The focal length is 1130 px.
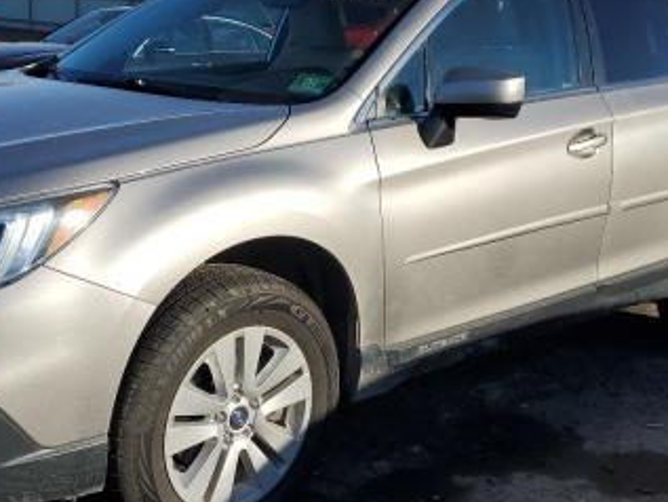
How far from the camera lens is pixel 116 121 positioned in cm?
334

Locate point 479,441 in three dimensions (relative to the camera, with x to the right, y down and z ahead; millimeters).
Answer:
(541, 712, 4292)

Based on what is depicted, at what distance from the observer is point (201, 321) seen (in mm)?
3072

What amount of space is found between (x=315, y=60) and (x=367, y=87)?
0.97 ft

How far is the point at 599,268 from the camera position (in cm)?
456

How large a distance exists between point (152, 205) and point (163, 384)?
1.57 feet

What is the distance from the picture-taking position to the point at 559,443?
4.32m

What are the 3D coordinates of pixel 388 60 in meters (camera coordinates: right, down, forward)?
(0.18, -0.62, 3.69)

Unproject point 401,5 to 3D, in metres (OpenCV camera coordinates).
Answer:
(0.23, -0.84, 3.88)

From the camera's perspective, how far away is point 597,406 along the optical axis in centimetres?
474

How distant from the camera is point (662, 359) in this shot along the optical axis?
538 centimetres

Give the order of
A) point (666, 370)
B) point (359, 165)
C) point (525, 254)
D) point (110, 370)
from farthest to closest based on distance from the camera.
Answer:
point (666, 370), point (525, 254), point (359, 165), point (110, 370)

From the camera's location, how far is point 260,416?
337 centimetres

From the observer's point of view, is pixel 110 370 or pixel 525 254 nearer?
pixel 110 370

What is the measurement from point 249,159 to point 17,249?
30.6 inches

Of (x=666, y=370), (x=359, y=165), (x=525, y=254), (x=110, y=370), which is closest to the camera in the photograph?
(x=110, y=370)

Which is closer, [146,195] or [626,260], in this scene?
[146,195]

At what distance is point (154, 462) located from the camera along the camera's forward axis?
308cm

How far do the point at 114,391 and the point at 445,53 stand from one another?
171 centimetres

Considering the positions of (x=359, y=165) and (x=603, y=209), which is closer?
(x=359, y=165)

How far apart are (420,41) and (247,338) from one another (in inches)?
48.0

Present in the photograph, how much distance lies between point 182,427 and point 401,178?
1072 millimetres

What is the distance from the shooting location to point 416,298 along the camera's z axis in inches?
148
